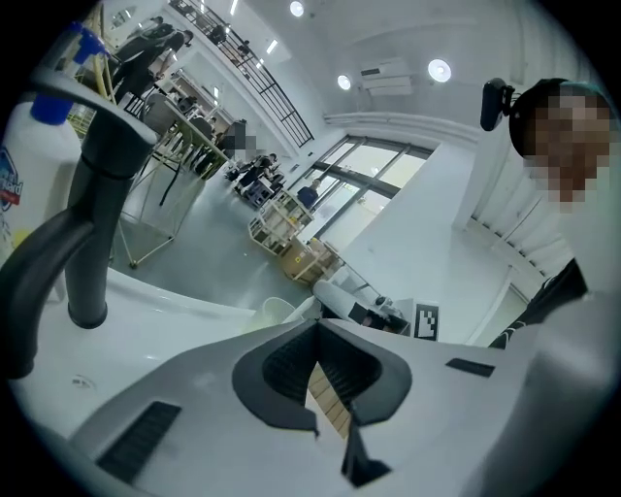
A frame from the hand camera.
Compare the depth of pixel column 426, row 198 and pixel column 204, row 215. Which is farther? Pixel column 426, row 198
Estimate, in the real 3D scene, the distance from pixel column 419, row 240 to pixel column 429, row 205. Approx. 0.68 m
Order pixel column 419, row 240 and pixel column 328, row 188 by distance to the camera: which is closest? Pixel column 419, row 240
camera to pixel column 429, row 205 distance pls Approx. 1.99 m
